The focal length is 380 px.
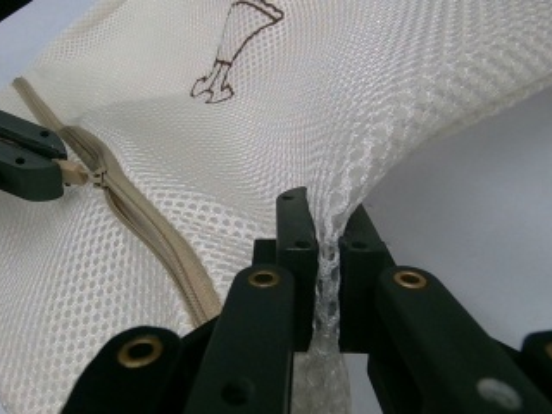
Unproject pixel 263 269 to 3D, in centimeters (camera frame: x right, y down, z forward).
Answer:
(-0.3, 1.3, 7.6)

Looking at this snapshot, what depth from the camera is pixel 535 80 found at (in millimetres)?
95

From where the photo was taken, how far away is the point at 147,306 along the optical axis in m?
0.116

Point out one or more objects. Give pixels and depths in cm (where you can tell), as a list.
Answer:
- mesh [328, 259]
- slider [78, 173]: 15.1 cm

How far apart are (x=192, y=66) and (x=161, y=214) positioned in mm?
145

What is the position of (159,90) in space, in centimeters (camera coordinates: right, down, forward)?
(-7.7, -7.7, 24.8)

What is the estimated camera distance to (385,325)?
71mm

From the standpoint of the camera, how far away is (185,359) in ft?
0.202

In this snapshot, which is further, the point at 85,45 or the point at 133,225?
the point at 85,45

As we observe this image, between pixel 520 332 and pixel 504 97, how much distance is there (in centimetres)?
9.2

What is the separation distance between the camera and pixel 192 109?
0.760 feet

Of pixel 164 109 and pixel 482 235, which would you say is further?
pixel 164 109

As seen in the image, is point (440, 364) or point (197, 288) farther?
point (197, 288)

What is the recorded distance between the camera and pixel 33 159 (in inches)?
4.93

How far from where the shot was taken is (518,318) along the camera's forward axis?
5.56 inches

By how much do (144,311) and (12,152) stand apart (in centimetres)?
6.9

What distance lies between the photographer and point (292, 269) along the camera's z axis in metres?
0.080

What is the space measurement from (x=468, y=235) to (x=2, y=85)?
40.9 centimetres
